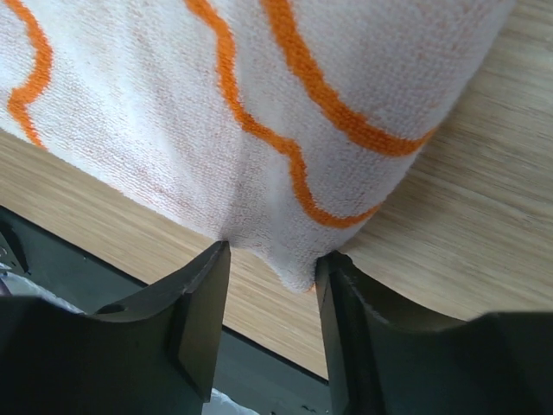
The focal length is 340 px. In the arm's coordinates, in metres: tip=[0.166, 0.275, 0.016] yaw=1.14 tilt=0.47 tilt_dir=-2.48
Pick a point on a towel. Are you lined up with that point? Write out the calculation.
Towel: pixel (263, 123)
Spot straight below the gripper: (271, 247)
Offset right in the picture ≈ 0.003 m
Offset up in the picture ≈ 0.064 m
Picture right, in the arm's axes = (cos(yaw), sin(yaw)) = (cos(1.14), sin(1.14)) = (0.418, 0.909)
Picture up, in the arm's axes = (-sin(yaw), cos(yaw)) = (-0.909, 0.418)
Move = offset right * picture right + offset up * picture up = 0.003 * (0.418, 0.909) + 0.064 * (-0.909, 0.418) = (-0.057, 0.029) m
Target = tip + move = (0.166, 0.275) + (-0.057, 0.029) = (0.109, 0.304) m
Length of the move = sqrt((-0.057)^2 + 0.029^2) = 0.064 m
Lined up (within 0.02 m)? 0.064 >= 0.02, so no
